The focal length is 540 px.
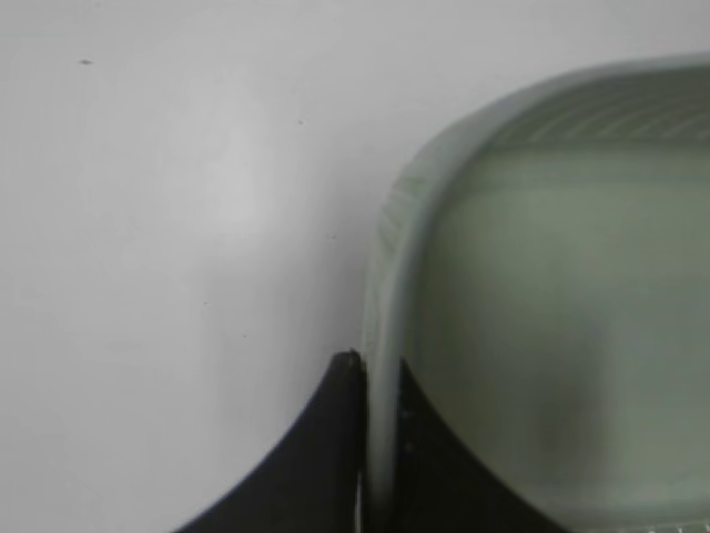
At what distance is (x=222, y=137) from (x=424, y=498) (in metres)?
0.189

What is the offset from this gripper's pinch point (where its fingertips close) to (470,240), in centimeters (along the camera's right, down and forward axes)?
(3.5, -3.6, 5.9)

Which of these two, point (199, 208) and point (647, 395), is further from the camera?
point (199, 208)

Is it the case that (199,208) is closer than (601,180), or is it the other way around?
(601,180)

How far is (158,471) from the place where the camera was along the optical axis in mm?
242

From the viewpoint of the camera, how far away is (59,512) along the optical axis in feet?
0.790

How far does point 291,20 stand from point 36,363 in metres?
0.179

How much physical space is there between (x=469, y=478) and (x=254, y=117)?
187mm

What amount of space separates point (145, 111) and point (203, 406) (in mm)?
128

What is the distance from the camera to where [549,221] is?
183 millimetres

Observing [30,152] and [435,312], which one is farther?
[30,152]

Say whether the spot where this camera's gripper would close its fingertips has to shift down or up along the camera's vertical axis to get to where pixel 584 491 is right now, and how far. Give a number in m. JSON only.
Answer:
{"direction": "down", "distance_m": 0.053}

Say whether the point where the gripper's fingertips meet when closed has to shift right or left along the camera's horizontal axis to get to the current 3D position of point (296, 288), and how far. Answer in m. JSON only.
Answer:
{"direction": "left", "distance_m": 0.029}

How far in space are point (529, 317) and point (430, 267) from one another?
0.128ft

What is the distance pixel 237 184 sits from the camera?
23.1 cm

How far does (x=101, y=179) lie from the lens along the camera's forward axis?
0.227 meters

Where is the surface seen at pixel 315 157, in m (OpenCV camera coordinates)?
(-0.018, -0.040, 0.231)

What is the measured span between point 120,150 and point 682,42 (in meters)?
0.241

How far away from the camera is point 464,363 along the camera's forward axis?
0.181 m

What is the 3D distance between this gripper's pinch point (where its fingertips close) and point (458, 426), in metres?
0.075

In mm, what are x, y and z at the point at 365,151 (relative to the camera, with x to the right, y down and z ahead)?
(3, -42, 232)

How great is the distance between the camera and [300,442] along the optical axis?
0.271 ft

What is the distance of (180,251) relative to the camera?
0.232 m

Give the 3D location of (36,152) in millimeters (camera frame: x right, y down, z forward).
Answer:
(-131, -40, 224)

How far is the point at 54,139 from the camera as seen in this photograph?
22.3 centimetres
